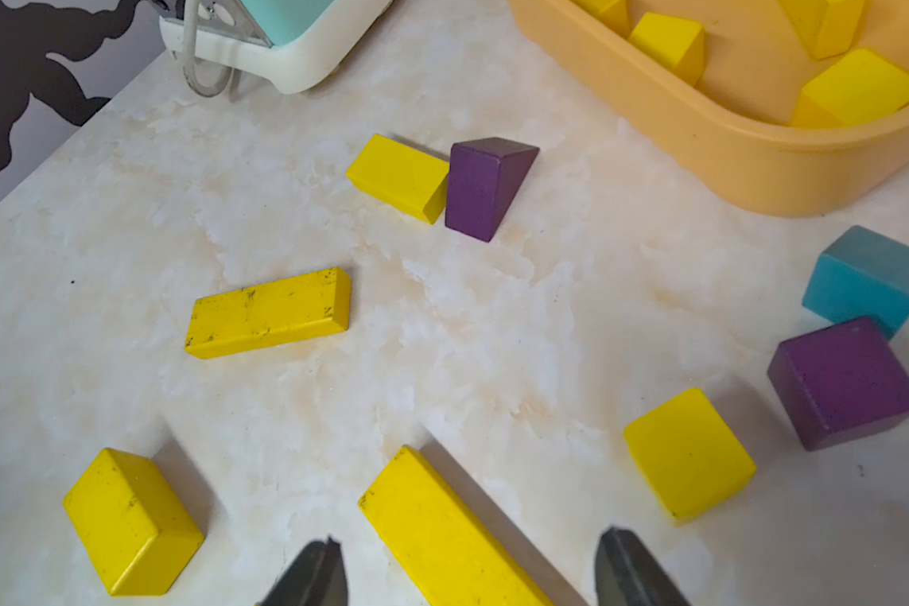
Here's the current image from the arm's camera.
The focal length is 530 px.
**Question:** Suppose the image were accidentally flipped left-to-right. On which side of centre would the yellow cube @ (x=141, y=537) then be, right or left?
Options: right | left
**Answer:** right

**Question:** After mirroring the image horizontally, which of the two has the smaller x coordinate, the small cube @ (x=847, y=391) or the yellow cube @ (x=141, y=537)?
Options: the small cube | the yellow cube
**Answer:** the small cube

